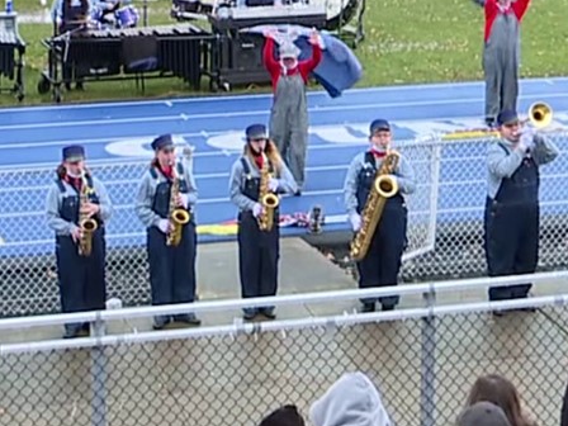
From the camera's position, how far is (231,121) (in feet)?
58.1

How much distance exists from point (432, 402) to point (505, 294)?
3.99 m

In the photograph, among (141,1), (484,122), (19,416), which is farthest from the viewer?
(141,1)

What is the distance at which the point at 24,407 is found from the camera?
9.63m

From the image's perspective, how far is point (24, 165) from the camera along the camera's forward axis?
15.7 meters

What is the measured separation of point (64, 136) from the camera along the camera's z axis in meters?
17.0

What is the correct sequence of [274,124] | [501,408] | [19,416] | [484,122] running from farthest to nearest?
1. [484,122]
2. [274,124]
3. [19,416]
4. [501,408]

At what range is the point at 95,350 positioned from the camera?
7.00 metres

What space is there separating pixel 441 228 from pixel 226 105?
19.2ft

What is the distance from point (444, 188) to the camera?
1384 cm

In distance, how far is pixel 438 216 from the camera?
13251 millimetres

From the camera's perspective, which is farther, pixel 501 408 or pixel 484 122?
pixel 484 122

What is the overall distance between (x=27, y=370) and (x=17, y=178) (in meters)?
4.62

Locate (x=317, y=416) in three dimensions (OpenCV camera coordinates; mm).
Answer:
(115, 689, 5218)

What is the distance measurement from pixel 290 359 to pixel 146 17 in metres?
14.3

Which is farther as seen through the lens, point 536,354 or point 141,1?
point 141,1

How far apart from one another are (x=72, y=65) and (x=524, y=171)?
8.51 m

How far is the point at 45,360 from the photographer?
1040 cm

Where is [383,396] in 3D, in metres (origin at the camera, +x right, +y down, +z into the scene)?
(0.63, 1.15, 9.64)

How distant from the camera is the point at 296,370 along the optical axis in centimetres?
1005

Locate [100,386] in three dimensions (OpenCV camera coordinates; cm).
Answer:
(-84, 80, 712)

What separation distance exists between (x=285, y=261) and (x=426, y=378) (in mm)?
5192
